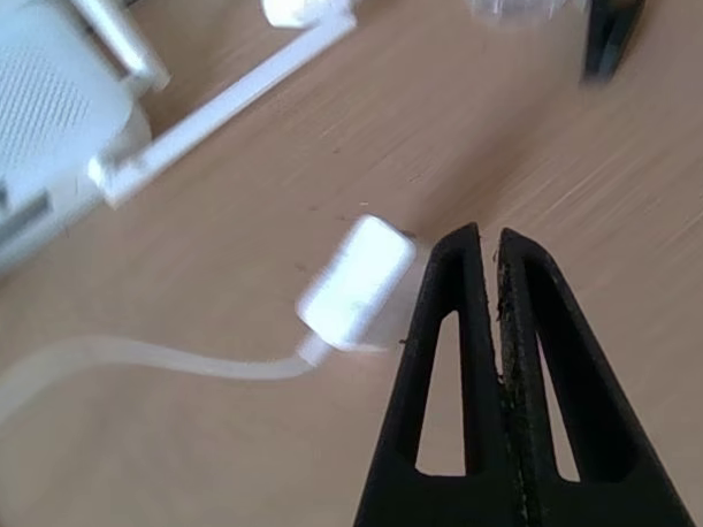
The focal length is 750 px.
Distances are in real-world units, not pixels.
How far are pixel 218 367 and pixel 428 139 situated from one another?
163 millimetres

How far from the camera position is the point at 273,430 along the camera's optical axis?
359 millimetres

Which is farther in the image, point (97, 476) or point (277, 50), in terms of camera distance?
point (277, 50)

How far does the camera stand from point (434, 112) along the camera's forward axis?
0.414 metres

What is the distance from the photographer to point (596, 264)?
0.359 metres

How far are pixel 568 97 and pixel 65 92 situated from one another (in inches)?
10.77

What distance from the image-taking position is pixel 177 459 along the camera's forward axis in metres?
0.363

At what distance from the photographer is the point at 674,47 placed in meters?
0.401

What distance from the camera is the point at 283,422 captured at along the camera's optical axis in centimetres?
35.9

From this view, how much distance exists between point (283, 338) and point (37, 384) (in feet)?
0.420

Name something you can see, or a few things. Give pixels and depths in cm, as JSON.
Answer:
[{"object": "adapter", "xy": [358, 284], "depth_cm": 33.1}]

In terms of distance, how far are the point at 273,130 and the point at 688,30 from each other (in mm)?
239

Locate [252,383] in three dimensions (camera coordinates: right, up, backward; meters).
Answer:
(-0.048, -0.059, -0.371)

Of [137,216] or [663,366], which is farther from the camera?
[137,216]

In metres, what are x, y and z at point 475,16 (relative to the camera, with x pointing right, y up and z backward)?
(0.073, 0.144, -0.435)

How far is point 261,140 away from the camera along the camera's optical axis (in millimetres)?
428

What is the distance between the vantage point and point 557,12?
423 millimetres
